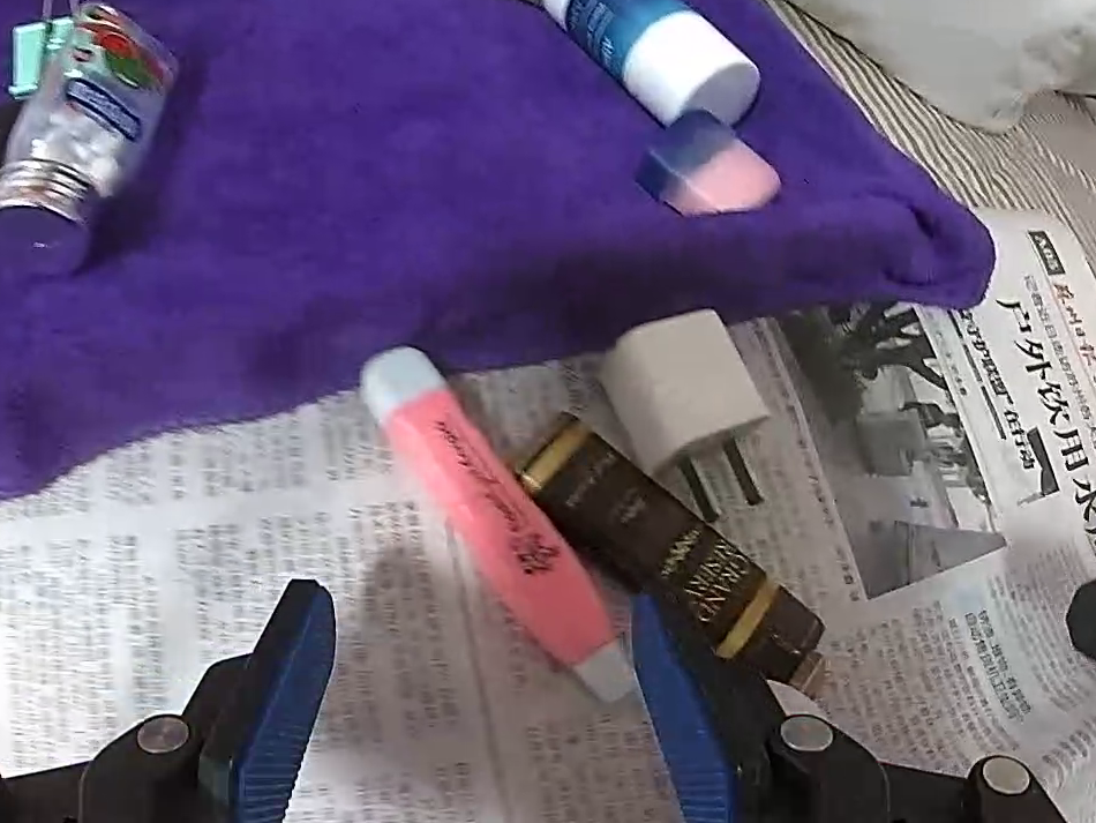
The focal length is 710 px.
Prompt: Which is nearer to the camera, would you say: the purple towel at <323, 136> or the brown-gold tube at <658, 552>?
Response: the brown-gold tube

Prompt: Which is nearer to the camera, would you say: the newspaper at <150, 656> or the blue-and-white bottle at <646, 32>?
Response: the newspaper

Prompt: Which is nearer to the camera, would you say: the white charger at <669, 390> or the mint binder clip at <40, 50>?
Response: the white charger

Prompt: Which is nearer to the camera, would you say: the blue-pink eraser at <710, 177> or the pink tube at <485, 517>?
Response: the pink tube

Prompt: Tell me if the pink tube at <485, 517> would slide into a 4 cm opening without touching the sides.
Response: yes

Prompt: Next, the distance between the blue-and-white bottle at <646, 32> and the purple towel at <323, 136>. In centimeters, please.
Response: approximately 10.4 cm

